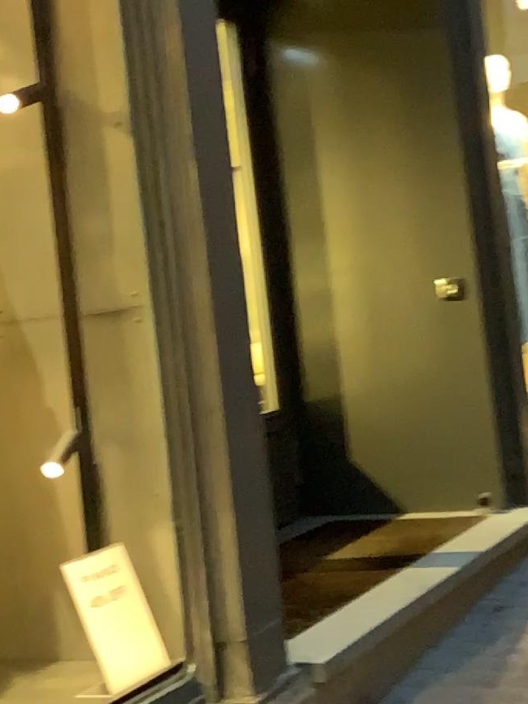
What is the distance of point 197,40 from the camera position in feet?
10.3

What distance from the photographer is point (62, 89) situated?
321cm

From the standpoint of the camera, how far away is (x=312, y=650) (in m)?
3.55

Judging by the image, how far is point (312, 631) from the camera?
12.0ft

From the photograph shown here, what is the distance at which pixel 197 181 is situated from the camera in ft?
10.2

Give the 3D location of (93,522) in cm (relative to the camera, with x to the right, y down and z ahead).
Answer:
(-41, 41, 326)

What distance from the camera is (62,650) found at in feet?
10.9

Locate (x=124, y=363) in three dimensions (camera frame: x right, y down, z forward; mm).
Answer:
(-339, 27, 3193)

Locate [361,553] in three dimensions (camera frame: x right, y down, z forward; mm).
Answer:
(329, 670, 4405)

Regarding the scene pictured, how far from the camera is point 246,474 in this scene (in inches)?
126

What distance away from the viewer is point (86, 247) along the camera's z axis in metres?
3.21

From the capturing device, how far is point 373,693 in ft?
11.7
